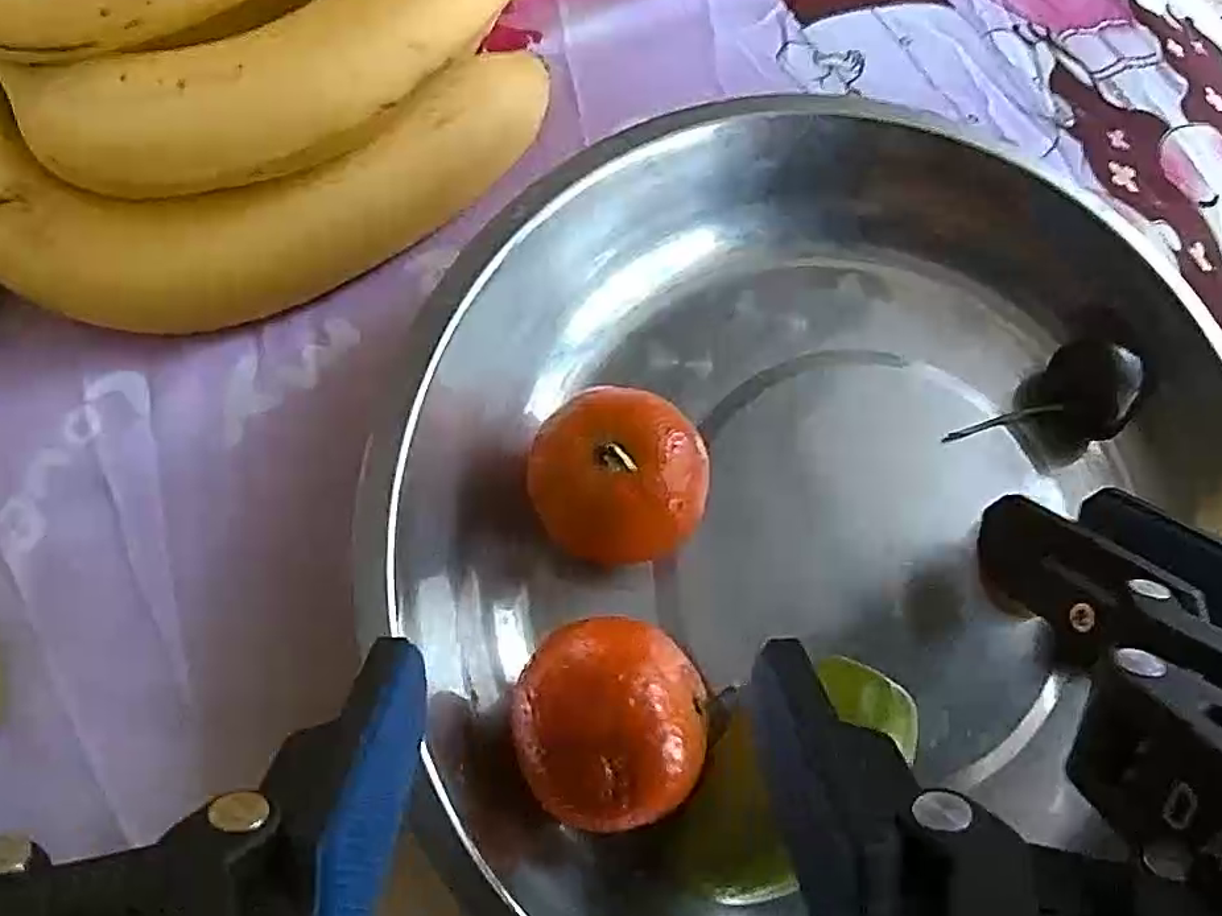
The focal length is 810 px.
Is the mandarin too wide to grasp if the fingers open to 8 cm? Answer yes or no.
No.

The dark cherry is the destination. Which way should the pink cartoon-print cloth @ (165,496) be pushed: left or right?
Right.

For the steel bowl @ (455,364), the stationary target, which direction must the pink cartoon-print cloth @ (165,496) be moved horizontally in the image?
Right.

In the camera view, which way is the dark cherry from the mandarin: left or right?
Right.

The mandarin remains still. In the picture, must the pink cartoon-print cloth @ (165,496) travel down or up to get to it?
Down.

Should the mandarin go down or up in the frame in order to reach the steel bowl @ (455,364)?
Up.

